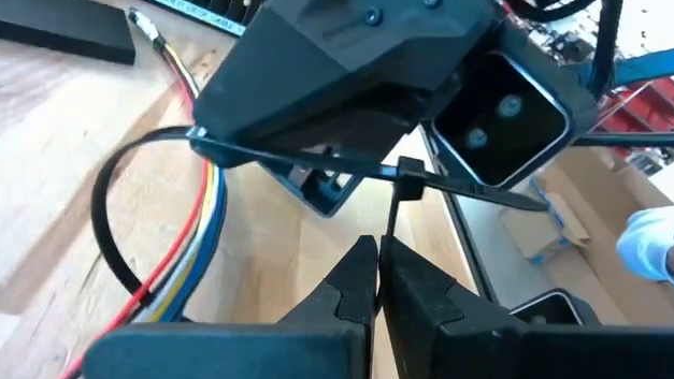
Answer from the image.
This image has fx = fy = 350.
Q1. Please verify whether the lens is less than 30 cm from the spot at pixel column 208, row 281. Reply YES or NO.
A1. YES

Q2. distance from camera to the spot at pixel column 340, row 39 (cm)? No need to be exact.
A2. 9 cm

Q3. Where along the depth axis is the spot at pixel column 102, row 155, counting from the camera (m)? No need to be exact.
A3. 0.16 m

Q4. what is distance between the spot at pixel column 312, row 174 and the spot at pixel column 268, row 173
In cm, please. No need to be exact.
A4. 4 cm

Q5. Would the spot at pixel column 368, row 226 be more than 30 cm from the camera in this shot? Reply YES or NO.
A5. NO

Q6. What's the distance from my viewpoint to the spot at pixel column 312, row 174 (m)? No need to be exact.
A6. 0.19 m

